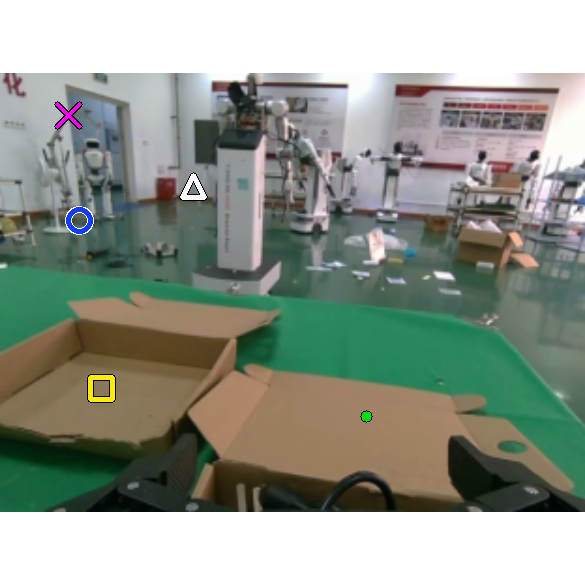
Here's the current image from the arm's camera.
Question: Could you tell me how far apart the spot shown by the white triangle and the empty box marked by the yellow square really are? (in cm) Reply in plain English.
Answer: Around 732 centimeters, point to point.

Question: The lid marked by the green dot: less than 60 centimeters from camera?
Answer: yes

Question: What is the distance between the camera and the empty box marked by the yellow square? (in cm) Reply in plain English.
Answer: It's roughly 45 centimeters from the lens.

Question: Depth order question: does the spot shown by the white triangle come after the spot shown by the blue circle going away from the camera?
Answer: yes

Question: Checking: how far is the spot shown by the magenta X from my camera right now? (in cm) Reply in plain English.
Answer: 517 centimeters from the camera.

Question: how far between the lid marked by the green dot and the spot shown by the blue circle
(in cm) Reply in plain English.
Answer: roughly 631 centimeters

